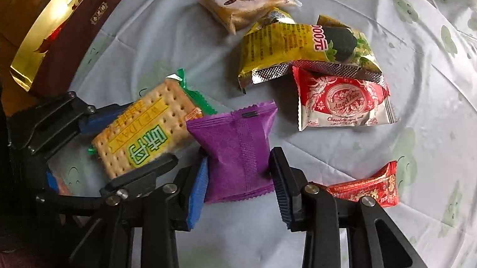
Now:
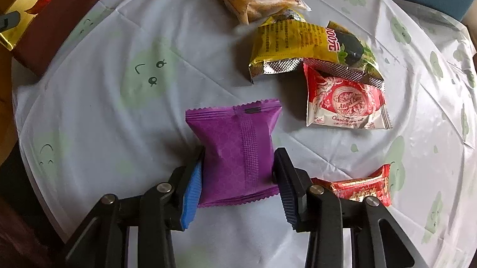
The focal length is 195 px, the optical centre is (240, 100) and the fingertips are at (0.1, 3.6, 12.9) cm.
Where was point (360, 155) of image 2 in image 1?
[363, 152]
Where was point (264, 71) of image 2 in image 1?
[252, 81]
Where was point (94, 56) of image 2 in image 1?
[102, 84]
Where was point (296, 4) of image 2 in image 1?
[284, 2]
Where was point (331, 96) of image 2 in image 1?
[325, 97]
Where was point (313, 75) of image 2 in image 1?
[304, 77]
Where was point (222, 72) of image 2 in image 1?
[216, 85]
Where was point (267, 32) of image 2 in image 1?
[251, 41]
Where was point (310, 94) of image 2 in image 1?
[302, 98]
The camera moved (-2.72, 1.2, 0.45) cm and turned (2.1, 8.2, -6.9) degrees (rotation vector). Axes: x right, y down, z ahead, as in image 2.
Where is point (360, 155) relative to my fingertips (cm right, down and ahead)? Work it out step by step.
Match in image 1: (363, 152)
Lens distortion: large, but it has little effect on this depth
Without the rotation = (363, 152) rotated by (-2.1, -8.2, 6.9) degrees = (321, 168)
Disparity in x = 321 - 360 = -39 px
Pixels from centre = 321 - 240 = 81 px
Depth = (focal length * move right - pixels from centre * move ahead) / disparity = (195 * (-2.72) - 81 * 0.45) / (-39) = (-530.4 - 36.45) / (-39) = -566.85 / (-39) = 14.5 cm
Right of the camera ≈ 10.8 cm
Down from the camera ≈ 4.9 cm
From the fingertips = (right, down, depth) - fingertips = (10.8, 4.9, 14.5) - (0.1, 3.6, 12.9) = (10.7, 1.3, 1.6) cm
Between the fingers? no
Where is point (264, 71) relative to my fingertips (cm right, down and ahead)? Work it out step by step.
Match in image 1: (252, 81)
Lens distortion: small
Without the rotation = (252, 81) rotated by (-2.1, -8.2, 6.9) degrees = (226, 88)
Disparity in x = 226 - 264 = -38 px
Pixels from centre = 226 - 240 = -14 px
Depth = (focal length * move right - pixels from centre * move ahead) / disparity = (195 * (-2.72) - (-14) * 0.45) / (-38) = (-530.4 - (-6.3)) / (-38) = -524.1 / (-38) = 13.8 cm
Right of the camera = (x - centre x) * depth / focal length = (264 - 240) * 13.8 / 195 = 1.7 cm
Down from the camera = (y - centre y) * depth / focal length = (71 - 100) * 13.8 / 195 = -2.1 cm
From the fingertips = (right, down, depth) - fingertips = (1.7, -2.1, 13.8) - (0.1, 3.6, 12.9) = (1.6, -5.7, 0.9) cm
Between the fingers? no
